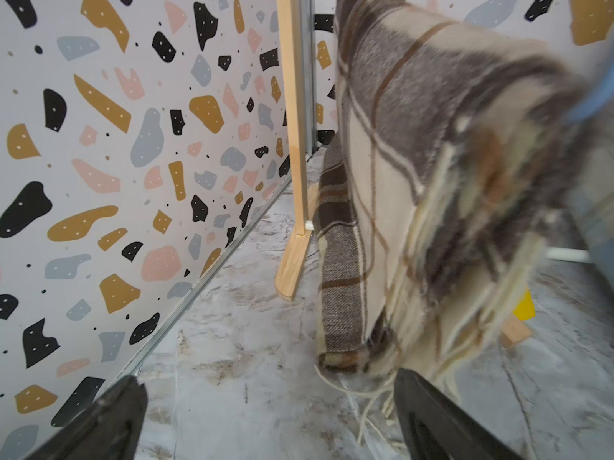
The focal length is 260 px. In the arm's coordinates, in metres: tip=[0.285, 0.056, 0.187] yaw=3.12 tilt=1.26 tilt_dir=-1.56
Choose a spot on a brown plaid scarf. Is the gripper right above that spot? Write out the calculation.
Brown plaid scarf: pixel (454, 158)
Where the gripper would land: below the picture
Error right in the picture ≈ 0.077 m
Error up in the picture ≈ 0.058 m
Picture right, in the arm's axes = (cos(yaw), sin(yaw)) = (cos(3.12), sin(3.12)) = (-1.000, 0.022)
Picture up, in the arm's axes = (-sin(yaw), cos(yaw)) = (-0.022, -1.000)
Move = error right · picture right + error up · picture up = 0.077 · (-1.000, 0.022) + 0.058 · (-0.022, -1.000) = (-0.078, -0.056) m
New position = tip + move = (0.285, 0.056) + (-0.078, -0.056) = (0.207, 0.000) m
Length of the move = √((-0.078)² + (-0.056)²) = 0.096 m
Lined up (within 0.02 m)? 0.096 ≥ 0.02, so no
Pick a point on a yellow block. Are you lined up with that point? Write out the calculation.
Yellow block: pixel (526, 310)
Where the gripper would land: below the picture
Error right in the picture ≈ 0.246 m
Error up in the picture ≈ 0.106 m
Picture right, in the arm's axes = (cos(yaw), sin(yaw)) = (cos(3.12), sin(3.12)) = (-1.000, 0.022)
Picture up, in the arm's axes = (-sin(yaw), cos(yaw)) = (-0.022, -1.000)
Move = error right · picture right + error up · picture up = 0.246 · (-1.000, 0.022) + 0.106 · (-0.022, -1.000) = (-0.248, -0.101) m
New position = tip + move = (0.285, 0.056) + (-0.248, -0.101) = (0.037, -0.045) m
Length of the move = √((-0.248)² + (-0.101)²) = 0.268 m
Lined up (within 0.02 m)? 0.268 ≥ 0.02, so no
